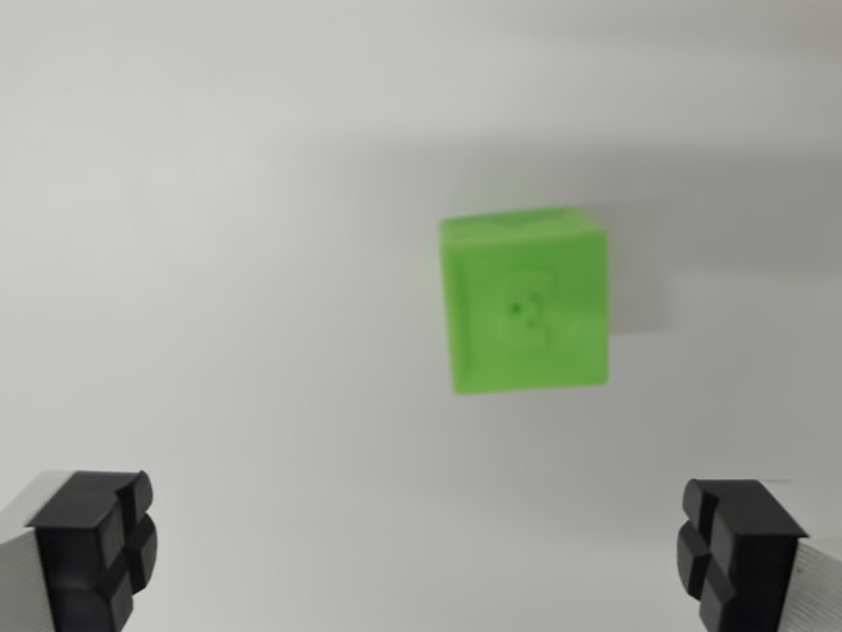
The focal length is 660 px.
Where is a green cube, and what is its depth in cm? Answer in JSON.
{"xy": [524, 273], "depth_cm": 22.5}
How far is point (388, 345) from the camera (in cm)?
28.3
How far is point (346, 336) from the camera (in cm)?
28.2
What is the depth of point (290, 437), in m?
0.295
